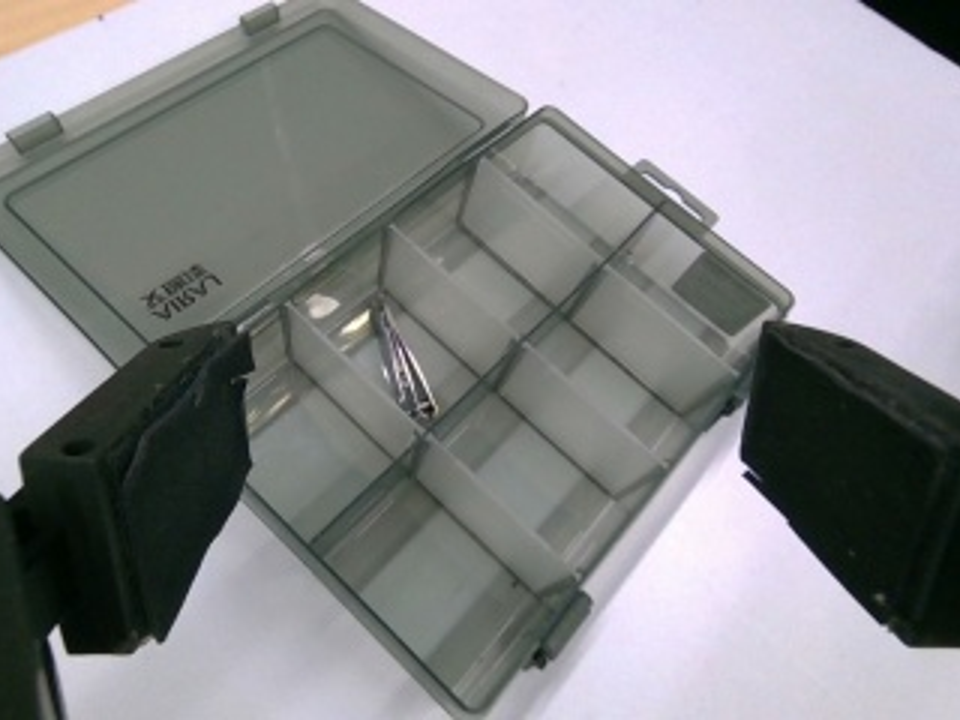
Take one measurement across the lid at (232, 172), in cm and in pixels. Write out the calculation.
Physical span ≈ 20.2 cm
Endpoints: (27, 275), (456, 60)
Span in pixels = sqrt((456 - 27)^2 + (275 - 60)^2) = 480 px
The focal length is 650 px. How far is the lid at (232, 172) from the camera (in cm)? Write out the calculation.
Distance = focal length * physical span / span in pixels = 650 * 20.2 / 480 = 27.4 cm
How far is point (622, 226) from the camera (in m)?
0.285
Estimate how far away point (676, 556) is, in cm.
24.1
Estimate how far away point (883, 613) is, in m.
0.076
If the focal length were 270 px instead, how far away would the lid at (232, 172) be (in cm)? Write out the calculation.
Distance = focal length * physical span / span in pixels = 270 * 20.2 / 480 = 11.4 cm
